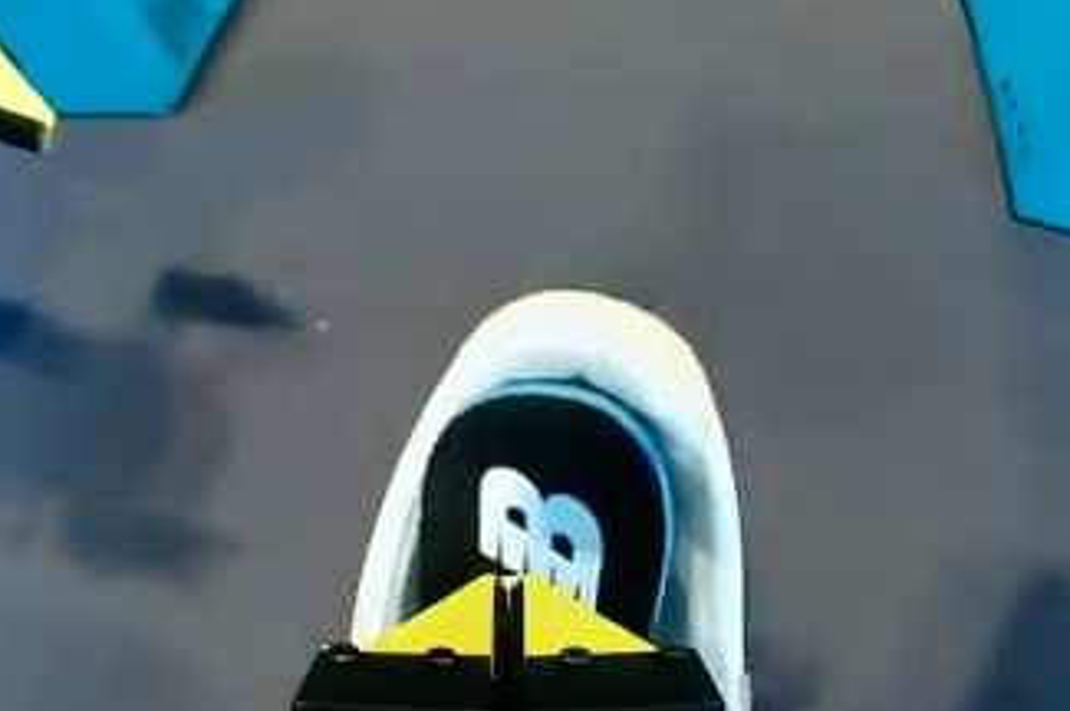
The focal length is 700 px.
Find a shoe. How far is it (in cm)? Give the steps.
Pixel: (564, 455)
Edges: (409, 440), (743, 573)
Apparent size = √((743 - 409)² + (573 - 440)²) = 360 px
Real size ≈ 7.9 cm
Depth = focal length × real size / apparent size = 700 × 7.9 / 360 = 15.4 cm
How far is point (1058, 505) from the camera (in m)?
0.214
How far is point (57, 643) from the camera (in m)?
0.229
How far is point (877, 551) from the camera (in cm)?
21.9
